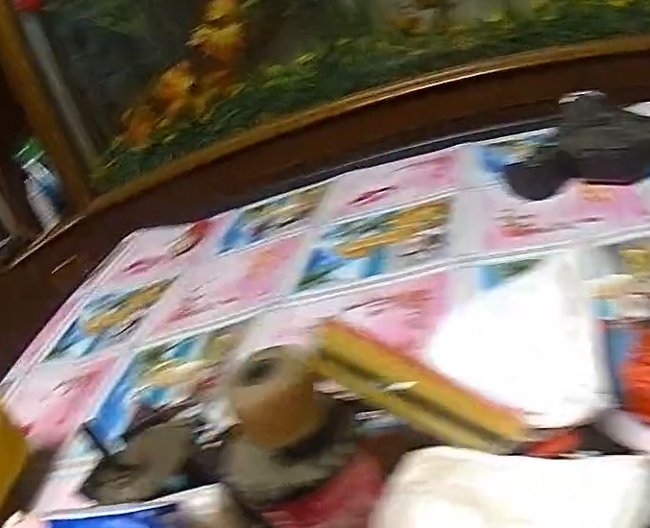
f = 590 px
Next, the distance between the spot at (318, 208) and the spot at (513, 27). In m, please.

Approximately 0.865 metres

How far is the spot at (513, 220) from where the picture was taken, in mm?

Approximately 447 millimetres

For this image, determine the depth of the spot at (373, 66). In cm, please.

Approximately 134.9 centimetres

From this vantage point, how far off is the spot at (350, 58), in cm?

Approximately 135.8 centimetres

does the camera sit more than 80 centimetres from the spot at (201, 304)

Nope

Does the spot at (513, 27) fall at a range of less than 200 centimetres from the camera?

Yep

